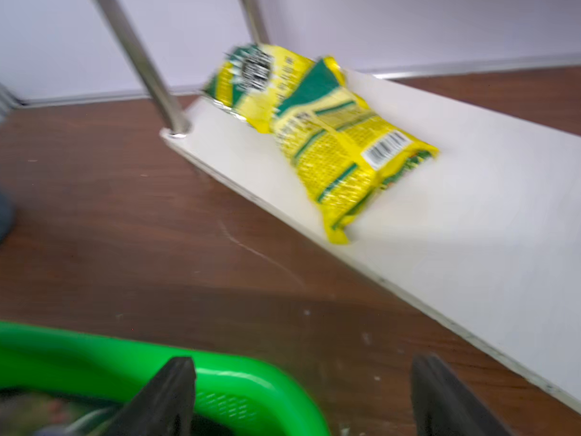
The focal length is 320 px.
(1) Splitting the photo down the middle, which half would be safe to throw away if the part of the green basket seen at (x=1, y=354) is needed, left or right?
Solution: Right
(2) Would you be wrong to say the green basket seen at (x=1, y=354) is in neither the centre nor the left of the picture?
Solution: Yes
